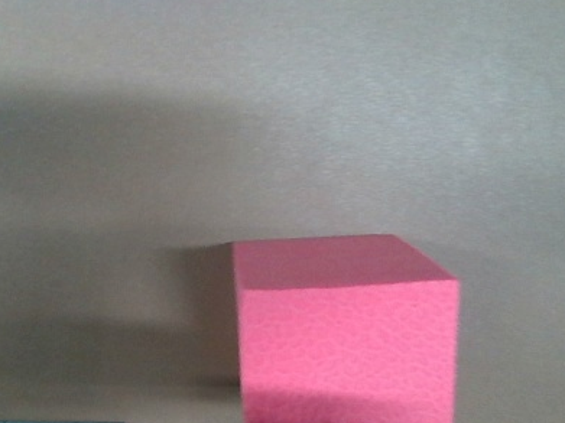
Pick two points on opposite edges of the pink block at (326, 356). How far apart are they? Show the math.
Physical size: about 6.0 cm
Opposite edges: (240, 361), (455, 349)
Size in pixels = sqrt((455 - 240)^2 + (361 - 349)^2) = 215 px
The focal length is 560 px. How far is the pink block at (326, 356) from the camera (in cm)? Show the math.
Distance from the camera = focal length * physical size / size in pixels = 560 * 6.0 / 215 = 15.6 cm
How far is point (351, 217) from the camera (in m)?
0.203
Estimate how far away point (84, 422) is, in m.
0.223
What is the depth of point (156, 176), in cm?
19.9
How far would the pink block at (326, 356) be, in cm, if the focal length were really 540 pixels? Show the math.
Distance from the camera = focal length * physical size / size in pixels = 540 * 6.0 / 215 = 15.1 cm
